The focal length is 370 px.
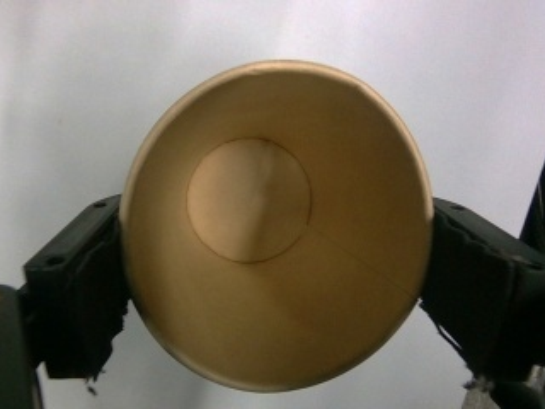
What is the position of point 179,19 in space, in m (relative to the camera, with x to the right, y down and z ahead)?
(-0.039, -0.077, 0.150)

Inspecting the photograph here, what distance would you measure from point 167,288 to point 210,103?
0.147 feet

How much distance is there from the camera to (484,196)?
6.99 inches

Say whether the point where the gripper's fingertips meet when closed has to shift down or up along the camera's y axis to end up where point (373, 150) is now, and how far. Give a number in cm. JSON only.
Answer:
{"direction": "up", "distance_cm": 1.9}

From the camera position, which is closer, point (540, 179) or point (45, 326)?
point (45, 326)

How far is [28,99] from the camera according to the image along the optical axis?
14.5 centimetres

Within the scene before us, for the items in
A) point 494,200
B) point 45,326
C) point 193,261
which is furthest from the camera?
point 494,200

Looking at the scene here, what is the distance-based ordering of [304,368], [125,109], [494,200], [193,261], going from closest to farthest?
1. [304,368]
2. [193,261]
3. [125,109]
4. [494,200]

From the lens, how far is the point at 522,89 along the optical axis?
174 mm

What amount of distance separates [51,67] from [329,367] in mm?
153

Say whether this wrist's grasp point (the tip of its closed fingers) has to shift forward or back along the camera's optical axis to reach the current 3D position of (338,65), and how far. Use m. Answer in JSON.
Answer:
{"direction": "forward", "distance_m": 0.049}

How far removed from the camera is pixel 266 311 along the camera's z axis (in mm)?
105

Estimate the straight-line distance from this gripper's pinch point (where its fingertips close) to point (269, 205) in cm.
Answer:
4.3

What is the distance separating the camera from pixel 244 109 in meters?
0.090

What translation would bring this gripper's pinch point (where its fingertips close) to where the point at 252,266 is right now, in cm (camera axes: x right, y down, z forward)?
(-0.8, 1.9, 3.8)

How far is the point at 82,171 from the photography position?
15.1 centimetres

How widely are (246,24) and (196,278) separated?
0.108 meters

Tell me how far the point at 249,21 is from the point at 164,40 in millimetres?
37

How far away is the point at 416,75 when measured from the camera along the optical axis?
167mm

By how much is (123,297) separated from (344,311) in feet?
0.175

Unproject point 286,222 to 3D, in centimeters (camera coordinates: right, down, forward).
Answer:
(0.6, 0.8, 15.6)

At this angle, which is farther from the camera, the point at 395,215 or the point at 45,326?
the point at 395,215

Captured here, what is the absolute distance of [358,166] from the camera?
9.7 centimetres

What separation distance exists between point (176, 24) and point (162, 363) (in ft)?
0.489

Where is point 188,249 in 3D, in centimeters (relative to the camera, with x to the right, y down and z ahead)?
(-2.9, 1.5, 12.4)

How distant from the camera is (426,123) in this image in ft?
0.557

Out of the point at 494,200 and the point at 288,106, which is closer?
the point at 288,106
